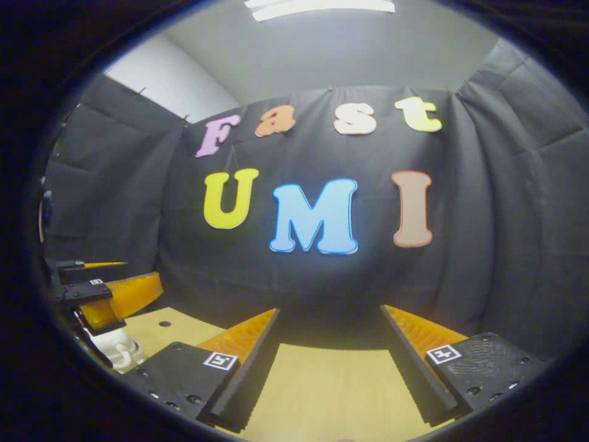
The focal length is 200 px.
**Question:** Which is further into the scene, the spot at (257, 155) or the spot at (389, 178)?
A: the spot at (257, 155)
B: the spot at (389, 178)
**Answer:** A: the spot at (257, 155)

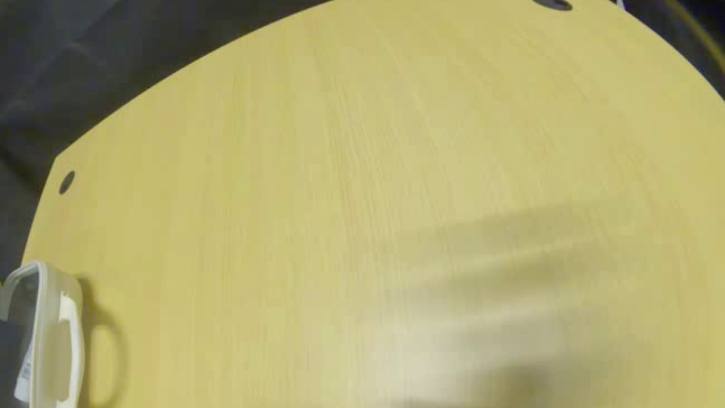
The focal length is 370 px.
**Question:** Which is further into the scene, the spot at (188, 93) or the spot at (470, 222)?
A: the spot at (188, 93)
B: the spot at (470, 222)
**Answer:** A: the spot at (188, 93)

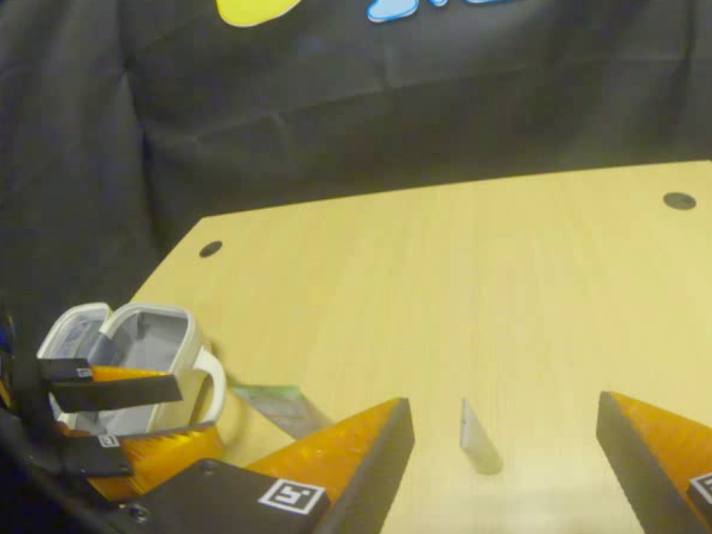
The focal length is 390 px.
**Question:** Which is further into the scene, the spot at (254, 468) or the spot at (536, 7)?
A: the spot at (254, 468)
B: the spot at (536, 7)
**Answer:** B: the spot at (536, 7)

